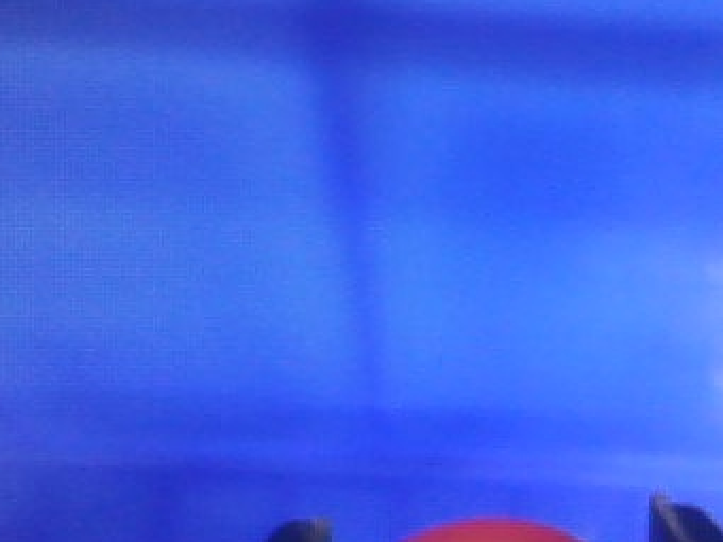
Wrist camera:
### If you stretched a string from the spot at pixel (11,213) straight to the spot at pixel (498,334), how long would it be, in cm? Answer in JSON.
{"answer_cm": 6.9}

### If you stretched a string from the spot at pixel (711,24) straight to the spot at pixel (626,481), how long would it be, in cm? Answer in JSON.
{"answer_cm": 12.6}

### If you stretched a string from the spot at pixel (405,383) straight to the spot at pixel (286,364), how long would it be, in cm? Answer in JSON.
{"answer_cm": 2.0}

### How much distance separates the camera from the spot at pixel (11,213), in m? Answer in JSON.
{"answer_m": 0.135}

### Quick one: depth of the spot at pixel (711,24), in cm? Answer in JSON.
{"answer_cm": 9.3}

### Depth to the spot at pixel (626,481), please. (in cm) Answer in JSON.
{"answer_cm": 20.0}

